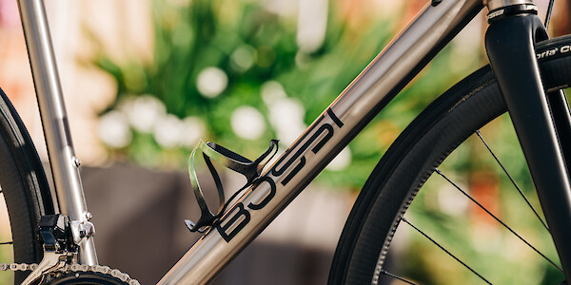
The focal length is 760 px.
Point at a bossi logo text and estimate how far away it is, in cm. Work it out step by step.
Position in the image: (279, 171)
Edge pixels: (221, 235), (337, 117)
Apparent size = sqrt((337 - 221)**2 + (235 - 117)**2) = 165 px
Physical size ~ 20.8 cm
Distance = focal length * physical size / apparent size = 760 * 20.8 / 165 = 95.8 cm
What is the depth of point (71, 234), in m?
0.971
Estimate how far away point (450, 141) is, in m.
0.911
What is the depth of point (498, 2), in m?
0.861
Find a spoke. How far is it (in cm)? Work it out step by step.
Position in the image: (497, 218)
Edge pixels: (435, 169), (562, 271)
Apparent size = sqrt((562 - 435)**2 + (271 - 169)**2) = 163 px
Physical size ~ 20.8 cm
Distance = focal length * physical size / apparent size = 760 * 20.8 / 163 = 97.0 cm
